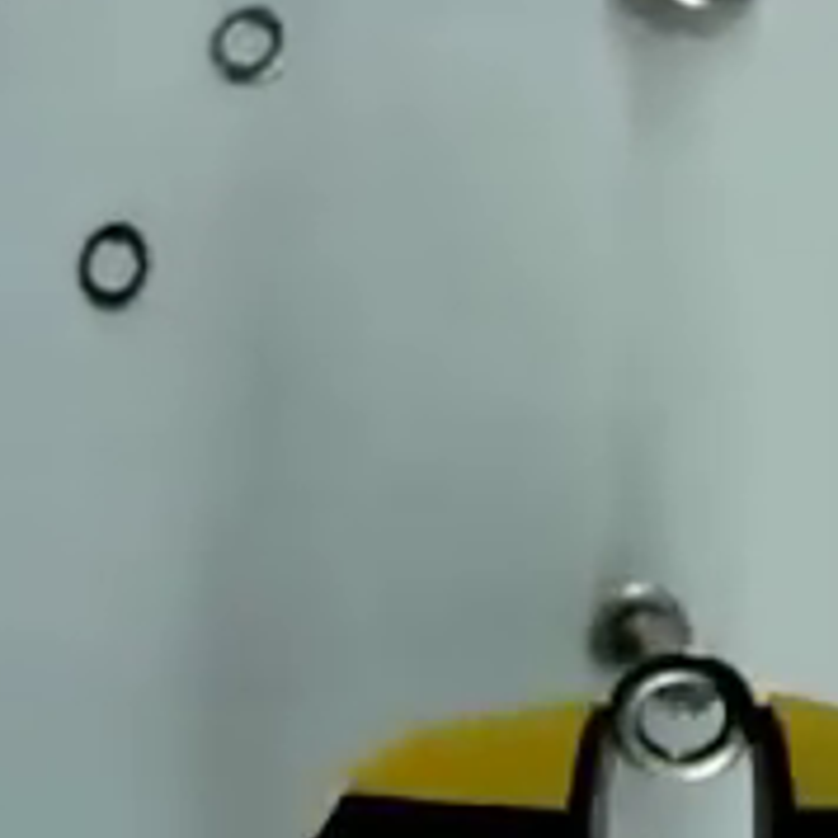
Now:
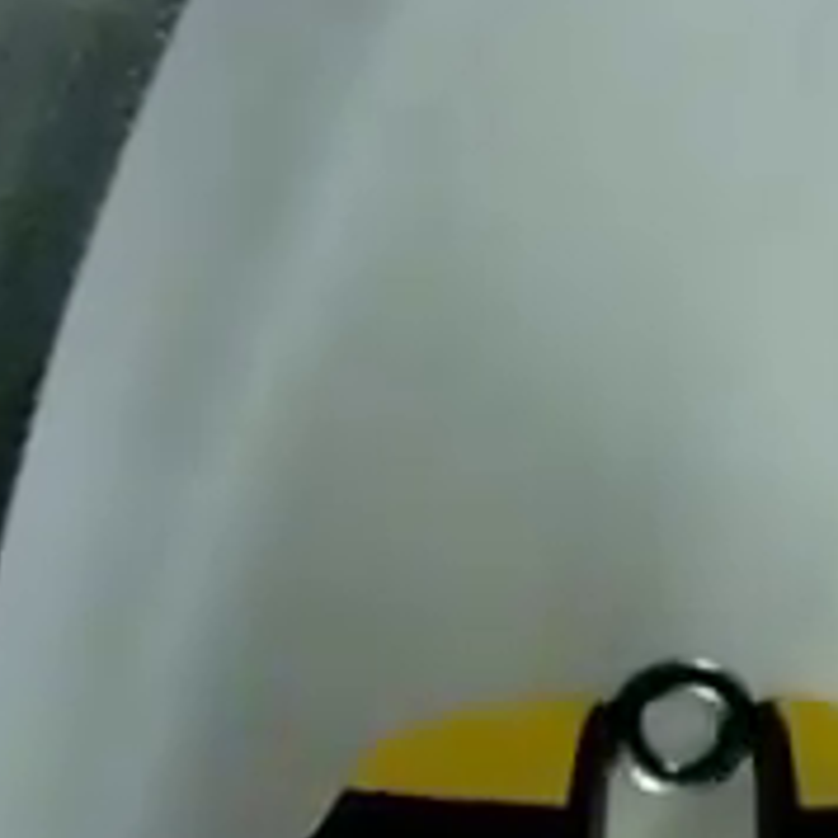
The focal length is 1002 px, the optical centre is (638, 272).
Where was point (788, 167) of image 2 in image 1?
out of view
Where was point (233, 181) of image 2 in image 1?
out of view
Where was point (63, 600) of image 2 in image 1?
out of view
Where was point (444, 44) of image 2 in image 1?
out of view
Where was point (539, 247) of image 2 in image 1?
[26, 36]
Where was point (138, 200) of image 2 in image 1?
out of view
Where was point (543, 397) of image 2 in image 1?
[32, 109]
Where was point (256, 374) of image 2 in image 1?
out of view
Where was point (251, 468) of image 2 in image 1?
out of view
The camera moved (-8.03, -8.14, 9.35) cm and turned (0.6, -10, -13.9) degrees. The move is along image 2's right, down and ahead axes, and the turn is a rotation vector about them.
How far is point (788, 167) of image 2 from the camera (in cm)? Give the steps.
Match in image 1: out of view, so can't triangulate
Estimated depth ≈ 13.7 cm
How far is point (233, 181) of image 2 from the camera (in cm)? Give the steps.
Match in image 1: out of view, so can't triangulate
Estimated depth ≈ 13.8 cm
